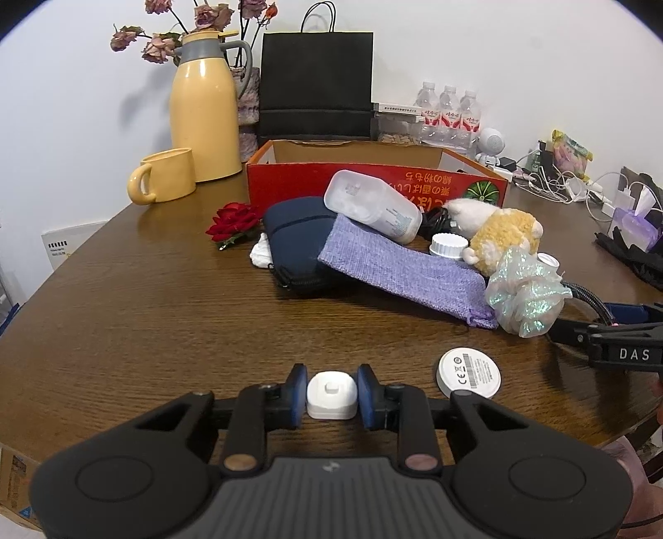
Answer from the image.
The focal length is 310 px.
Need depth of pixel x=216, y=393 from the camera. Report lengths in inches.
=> 6.4 inches
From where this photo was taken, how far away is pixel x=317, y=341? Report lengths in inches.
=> 7.9 inches
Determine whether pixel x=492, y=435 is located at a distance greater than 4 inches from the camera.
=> no
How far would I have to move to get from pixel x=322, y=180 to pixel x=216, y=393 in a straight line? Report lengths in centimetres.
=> 25.4 centimetres
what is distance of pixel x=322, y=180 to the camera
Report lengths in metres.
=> 0.327 metres
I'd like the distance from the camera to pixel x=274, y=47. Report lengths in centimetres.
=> 50.9 centimetres
